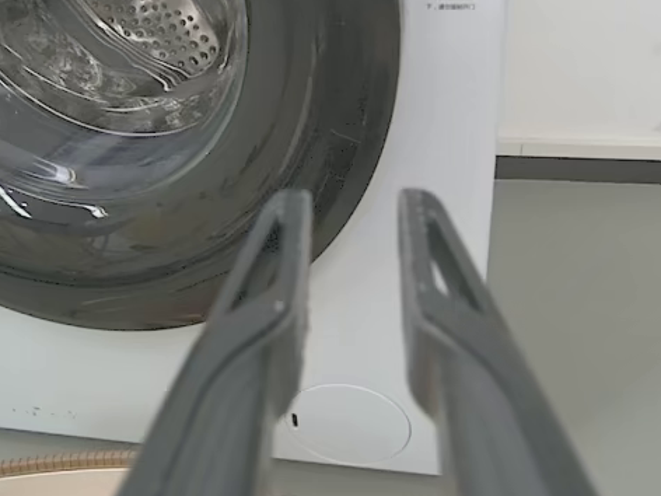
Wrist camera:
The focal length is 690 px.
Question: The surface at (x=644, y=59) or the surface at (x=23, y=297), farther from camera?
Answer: The surface at (x=644, y=59).

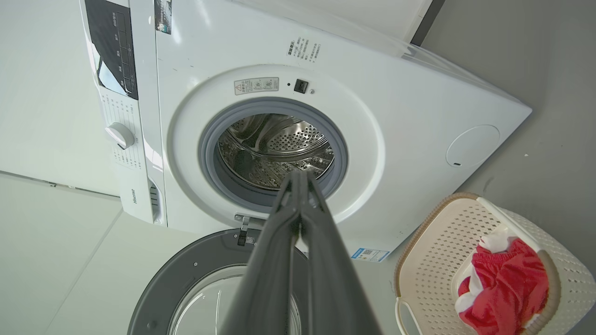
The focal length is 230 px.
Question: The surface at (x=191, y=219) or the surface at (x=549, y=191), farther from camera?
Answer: The surface at (x=191, y=219).

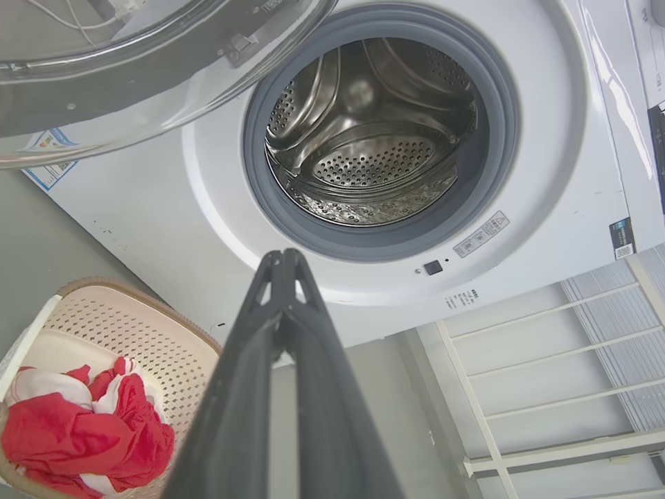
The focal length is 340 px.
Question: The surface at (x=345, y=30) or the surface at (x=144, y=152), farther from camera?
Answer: The surface at (x=144, y=152).

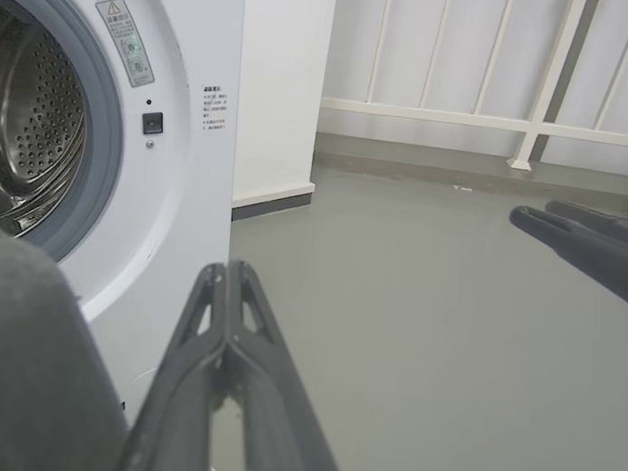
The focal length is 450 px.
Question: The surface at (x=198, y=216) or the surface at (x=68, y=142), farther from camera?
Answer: The surface at (x=198, y=216).

